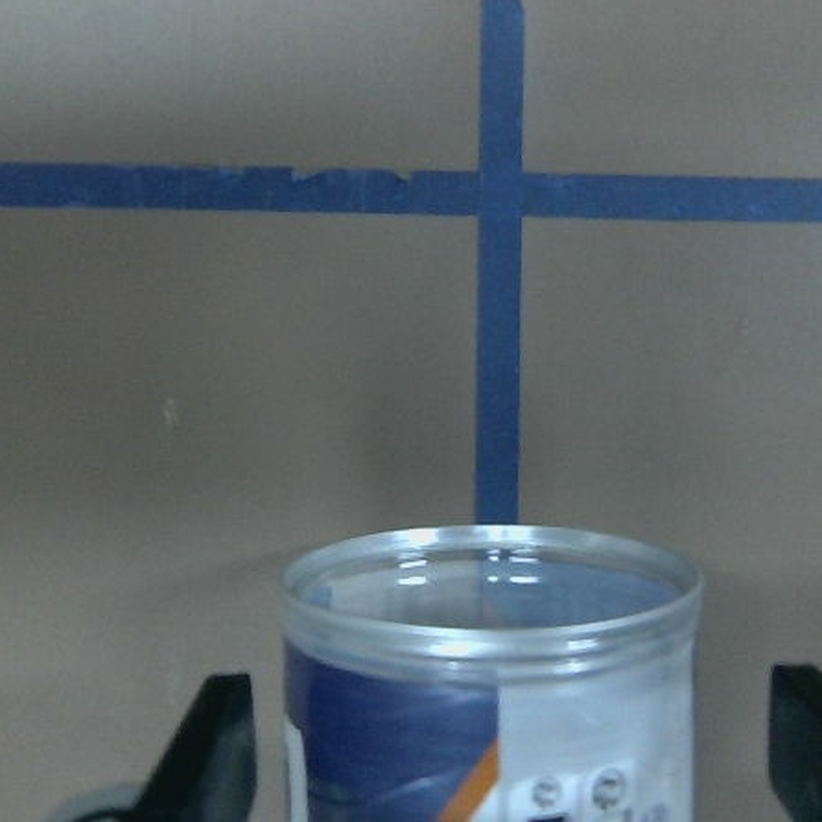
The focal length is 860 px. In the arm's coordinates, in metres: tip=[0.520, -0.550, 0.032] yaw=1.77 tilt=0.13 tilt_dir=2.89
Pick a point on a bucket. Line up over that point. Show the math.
Bucket: at (494, 677)
Going straight down, the gripper lands at: (506, 690)
Error right in the picture: about -0.006 m
Error up in the picture: about 0.016 m
Picture right, in the arm's axes = (cos(yaw), sin(yaw)) = (cos(1.77), sin(1.77)) = (-0.198, 0.980)
Picture up, in the arm's axes = (-sin(yaw), cos(yaw)) = (-0.980, -0.198)
Move = error right * picture right + error up * picture up = -0.006 * (-0.198, 0.980) + 0.016 * (-0.980, -0.198) = (-0.014, -0.009) m
New position = tip + move = (0.520, -0.550) + (-0.014, -0.009) = (0.506, -0.559) m
Distance to move = sqrt((-0.014)^2 + (-0.009)^2) = 0.017 m
Lined up already (within 0.02 m)? 0.017 < 0.02, so yes
